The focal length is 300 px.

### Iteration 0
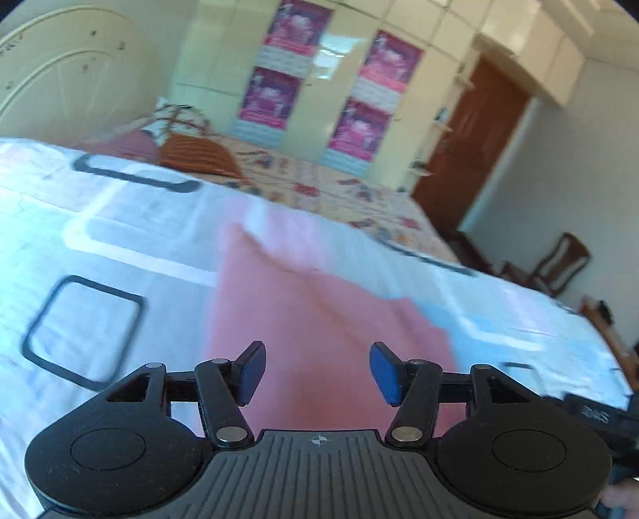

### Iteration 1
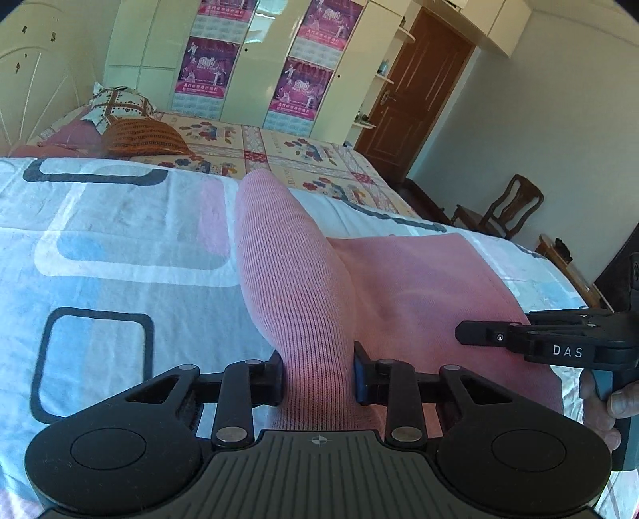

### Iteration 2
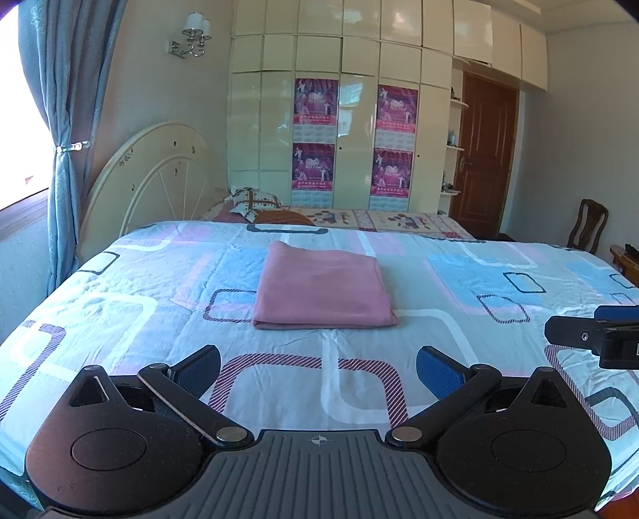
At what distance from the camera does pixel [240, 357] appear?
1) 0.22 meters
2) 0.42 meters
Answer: 2
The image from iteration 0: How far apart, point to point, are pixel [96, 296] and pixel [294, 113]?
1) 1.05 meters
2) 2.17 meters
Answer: 2
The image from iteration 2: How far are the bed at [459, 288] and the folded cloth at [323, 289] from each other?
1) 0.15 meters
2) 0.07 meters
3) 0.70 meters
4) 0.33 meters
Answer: 4
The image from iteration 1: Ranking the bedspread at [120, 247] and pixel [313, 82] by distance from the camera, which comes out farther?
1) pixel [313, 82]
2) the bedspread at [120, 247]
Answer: 1
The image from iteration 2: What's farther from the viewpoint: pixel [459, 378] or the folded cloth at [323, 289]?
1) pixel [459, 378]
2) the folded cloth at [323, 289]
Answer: 2
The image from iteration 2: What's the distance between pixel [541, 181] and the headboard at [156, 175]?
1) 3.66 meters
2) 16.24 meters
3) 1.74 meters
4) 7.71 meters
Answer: 1
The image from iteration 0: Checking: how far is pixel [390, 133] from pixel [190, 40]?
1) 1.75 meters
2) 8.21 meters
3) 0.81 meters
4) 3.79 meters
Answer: 1
